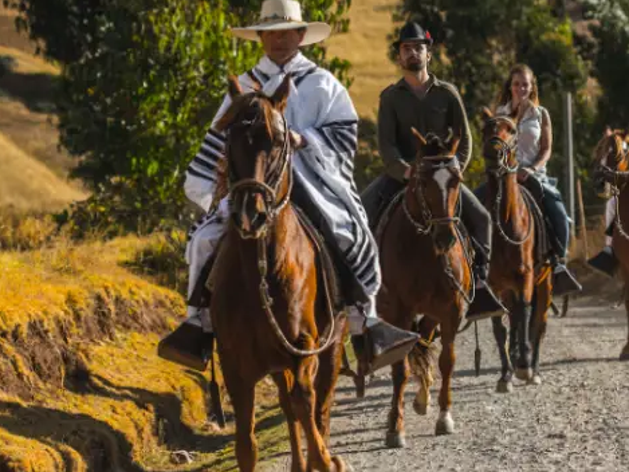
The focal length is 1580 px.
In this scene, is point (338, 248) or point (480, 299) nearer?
point (338, 248)

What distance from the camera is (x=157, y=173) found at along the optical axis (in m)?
21.8

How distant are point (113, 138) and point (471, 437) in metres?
12.2

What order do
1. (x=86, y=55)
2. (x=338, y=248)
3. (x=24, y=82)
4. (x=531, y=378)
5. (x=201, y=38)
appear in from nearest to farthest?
(x=338, y=248) → (x=531, y=378) → (x=201, y=38) → (x=86, y=55) → (x=24, y=82)

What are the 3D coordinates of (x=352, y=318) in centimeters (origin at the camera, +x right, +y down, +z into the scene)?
(23, 51, 974)

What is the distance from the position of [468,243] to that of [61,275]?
4063mm

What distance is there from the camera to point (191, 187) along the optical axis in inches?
374

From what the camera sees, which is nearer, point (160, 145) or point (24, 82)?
point (160, 145)

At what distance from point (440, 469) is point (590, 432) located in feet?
5.55

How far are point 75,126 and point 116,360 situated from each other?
14.3m

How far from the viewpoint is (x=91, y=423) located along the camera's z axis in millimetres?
11651

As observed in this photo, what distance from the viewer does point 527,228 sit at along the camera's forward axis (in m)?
14.5

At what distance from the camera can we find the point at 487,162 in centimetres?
1389

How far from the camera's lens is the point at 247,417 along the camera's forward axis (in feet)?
28.5

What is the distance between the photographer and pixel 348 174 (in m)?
9.82

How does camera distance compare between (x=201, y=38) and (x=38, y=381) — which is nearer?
(x=38, y=381)

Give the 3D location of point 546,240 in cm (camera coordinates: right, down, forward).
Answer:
(225, 4, 1520)

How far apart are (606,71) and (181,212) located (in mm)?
24405

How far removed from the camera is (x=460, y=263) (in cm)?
1240

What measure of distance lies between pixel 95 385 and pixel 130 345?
1642 mm

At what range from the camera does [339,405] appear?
1448 centimetres

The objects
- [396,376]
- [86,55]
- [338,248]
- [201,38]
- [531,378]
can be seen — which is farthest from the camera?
[86,55]

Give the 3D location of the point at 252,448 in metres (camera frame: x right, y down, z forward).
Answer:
(-0.34, 1.17, 8.68)
